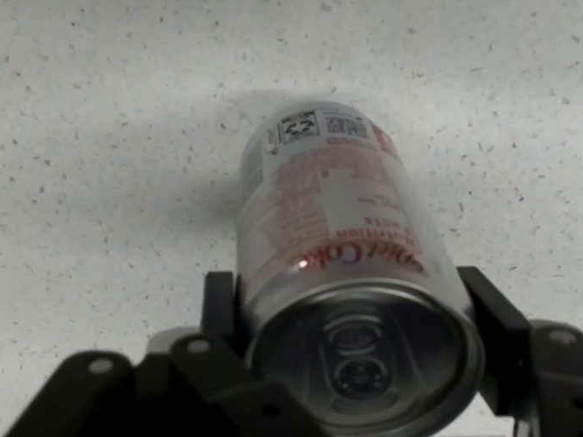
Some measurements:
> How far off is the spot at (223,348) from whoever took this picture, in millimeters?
Approx. 119 mm.
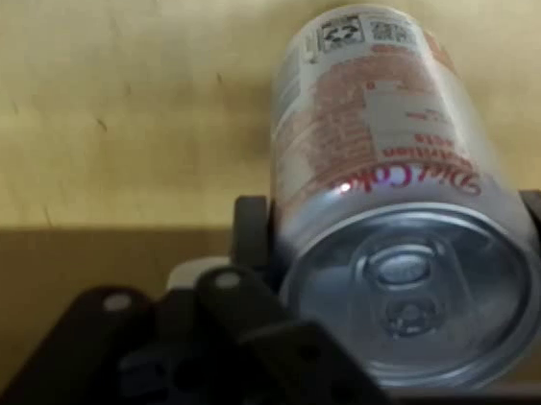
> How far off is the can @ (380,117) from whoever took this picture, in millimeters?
Approx. 157 mm.
